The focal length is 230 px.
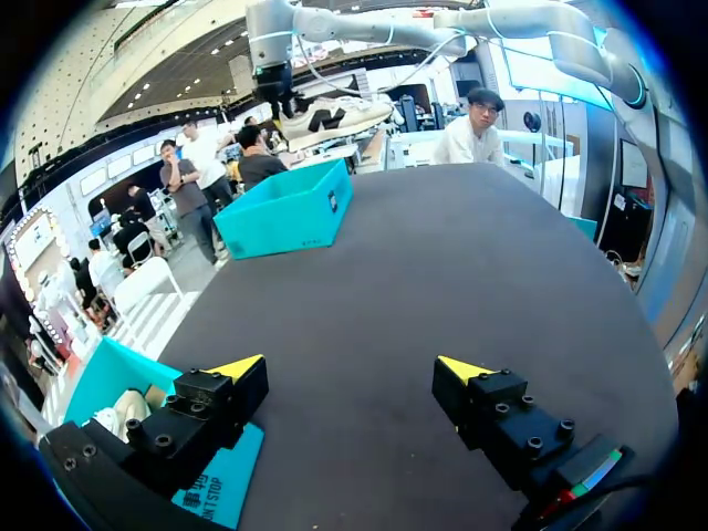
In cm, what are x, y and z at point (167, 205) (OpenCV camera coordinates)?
(-429.4, -153.8, 405.4)

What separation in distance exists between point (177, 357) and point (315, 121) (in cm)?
61.2

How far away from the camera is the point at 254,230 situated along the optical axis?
53.8cm

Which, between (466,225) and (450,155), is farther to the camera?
(450,155)

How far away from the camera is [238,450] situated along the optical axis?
0.170m

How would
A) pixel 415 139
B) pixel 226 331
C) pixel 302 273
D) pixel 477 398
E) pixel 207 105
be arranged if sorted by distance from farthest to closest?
1. pixel 207 105
2. pixel 415 139
3. pixel 302 273
4. pixel 226 331
5. pixel 477 398

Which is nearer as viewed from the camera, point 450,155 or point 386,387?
point 386,387

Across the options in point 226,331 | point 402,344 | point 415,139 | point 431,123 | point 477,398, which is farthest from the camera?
point 431,123

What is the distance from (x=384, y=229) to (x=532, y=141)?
217.0 cm

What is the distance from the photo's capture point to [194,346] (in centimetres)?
36.4

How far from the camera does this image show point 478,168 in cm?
82.3

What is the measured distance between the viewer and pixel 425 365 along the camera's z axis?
0.258 metres

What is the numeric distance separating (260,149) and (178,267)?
2528mm

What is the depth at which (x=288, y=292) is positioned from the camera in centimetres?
43.6

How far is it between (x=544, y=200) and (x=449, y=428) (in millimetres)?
697

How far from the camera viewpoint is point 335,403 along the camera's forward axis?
244 mm

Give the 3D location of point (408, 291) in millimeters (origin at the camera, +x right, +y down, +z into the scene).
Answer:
(92, 33, 368)

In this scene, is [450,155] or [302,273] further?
[450,155]

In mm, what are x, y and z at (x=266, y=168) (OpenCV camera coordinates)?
(-656, -785, 1590)

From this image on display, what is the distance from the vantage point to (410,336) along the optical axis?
0.298 m

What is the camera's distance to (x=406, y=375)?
25.5 cm

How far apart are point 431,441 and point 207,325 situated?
1.464 ft

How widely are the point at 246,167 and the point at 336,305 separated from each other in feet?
5.480
